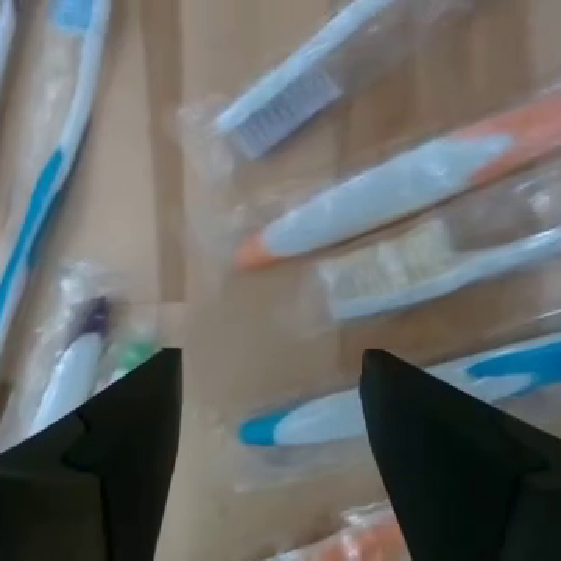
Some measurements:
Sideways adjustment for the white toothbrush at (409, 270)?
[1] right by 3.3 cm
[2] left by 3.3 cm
1
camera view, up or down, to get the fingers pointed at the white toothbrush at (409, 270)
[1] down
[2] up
2
